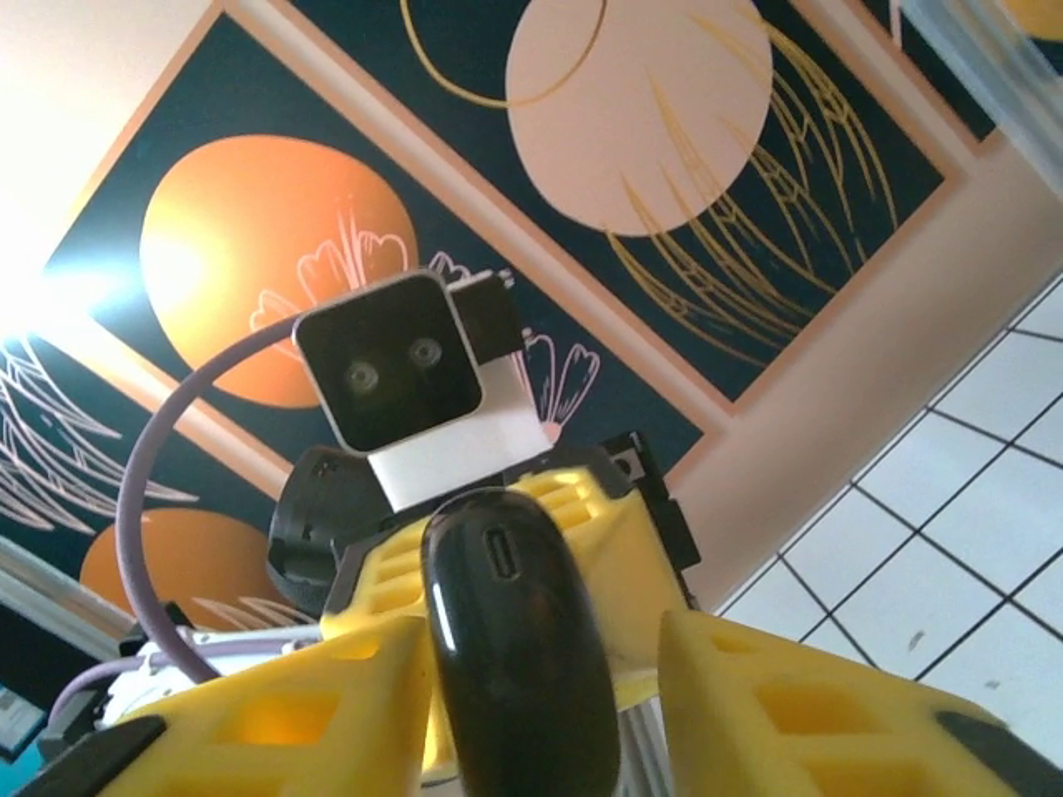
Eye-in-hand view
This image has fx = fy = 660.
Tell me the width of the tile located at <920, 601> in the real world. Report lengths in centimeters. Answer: Maybe 9.5 cm.
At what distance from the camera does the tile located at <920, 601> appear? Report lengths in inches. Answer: It's roughly 19.5 in from the lens.
